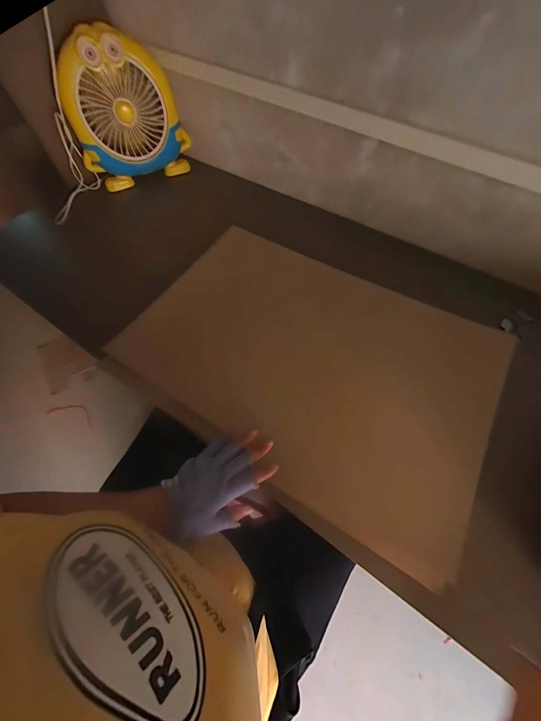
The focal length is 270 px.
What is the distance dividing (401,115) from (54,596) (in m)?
0.75

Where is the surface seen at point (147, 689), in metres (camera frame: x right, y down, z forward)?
(-0.070, 0.189, 0.156)

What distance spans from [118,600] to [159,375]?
384 mm

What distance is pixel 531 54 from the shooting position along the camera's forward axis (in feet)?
1.19

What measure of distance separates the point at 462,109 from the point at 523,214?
0.690 feet

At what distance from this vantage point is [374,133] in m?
0.51

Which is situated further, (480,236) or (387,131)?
(480,236)

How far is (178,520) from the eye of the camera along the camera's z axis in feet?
1.06

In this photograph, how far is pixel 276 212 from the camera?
793 mm

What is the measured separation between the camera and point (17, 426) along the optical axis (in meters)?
1.23

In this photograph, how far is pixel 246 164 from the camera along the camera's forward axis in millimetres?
956

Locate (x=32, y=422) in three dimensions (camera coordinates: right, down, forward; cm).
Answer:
(-108.2, 28.2, 124.1)

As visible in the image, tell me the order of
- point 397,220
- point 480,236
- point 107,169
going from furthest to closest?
point 107,169
point 397,220
point 480,236

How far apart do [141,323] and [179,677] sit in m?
0.47

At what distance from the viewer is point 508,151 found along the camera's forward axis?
44.0cm

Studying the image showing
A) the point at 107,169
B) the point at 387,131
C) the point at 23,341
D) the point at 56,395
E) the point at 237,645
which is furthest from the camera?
the point at 23,341

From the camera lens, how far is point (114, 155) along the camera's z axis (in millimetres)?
750

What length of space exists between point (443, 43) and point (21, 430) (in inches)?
70.03

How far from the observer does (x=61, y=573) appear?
196mm

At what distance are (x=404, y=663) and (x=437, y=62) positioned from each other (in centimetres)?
147.2

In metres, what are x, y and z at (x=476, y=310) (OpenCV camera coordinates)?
(0.491, -0.120, 0.650)

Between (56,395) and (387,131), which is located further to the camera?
(56,395)

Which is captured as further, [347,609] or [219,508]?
[347,609]
